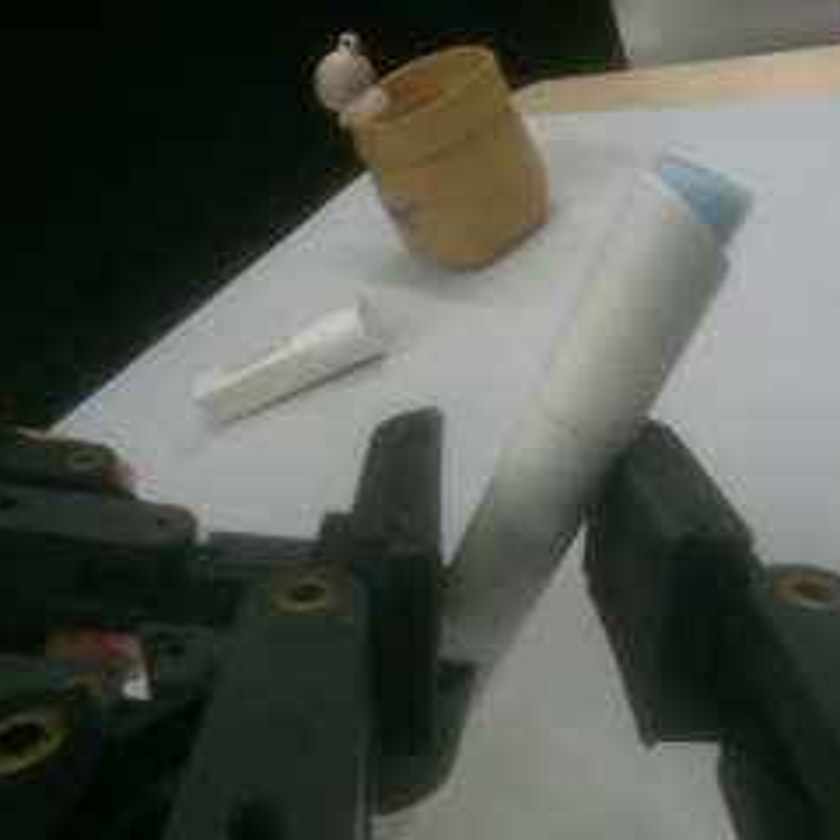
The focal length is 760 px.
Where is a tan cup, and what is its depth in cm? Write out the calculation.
Position in the image: (449, 152)
Opposite edges: (380, 193), (524, 130)
Span in the image = √((524 - 380)² + (193 - 130)²) = 157 px
Real span ≈ 7.0 cm
Distance = focal length × real span / span in the image = 760 × 7.0 / 157 = 33.9 cm
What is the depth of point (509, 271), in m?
0.34
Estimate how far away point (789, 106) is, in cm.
34.6
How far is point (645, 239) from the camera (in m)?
0.07
